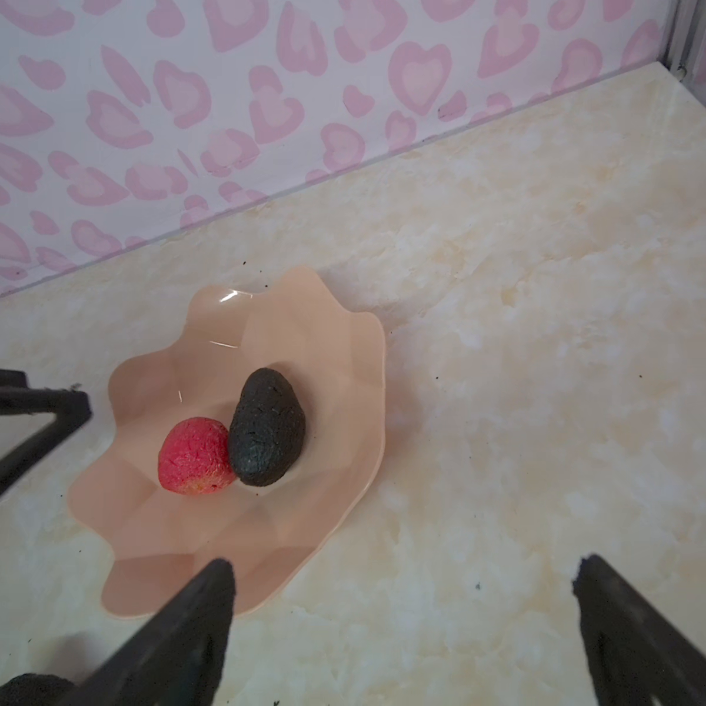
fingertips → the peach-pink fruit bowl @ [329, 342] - 25 cm
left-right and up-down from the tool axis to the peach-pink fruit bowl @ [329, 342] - 6 cm to the left; 6 cm down
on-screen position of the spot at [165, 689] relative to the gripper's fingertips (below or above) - below
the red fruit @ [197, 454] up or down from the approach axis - down
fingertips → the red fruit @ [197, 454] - 25 cm
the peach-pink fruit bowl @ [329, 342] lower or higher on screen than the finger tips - higher
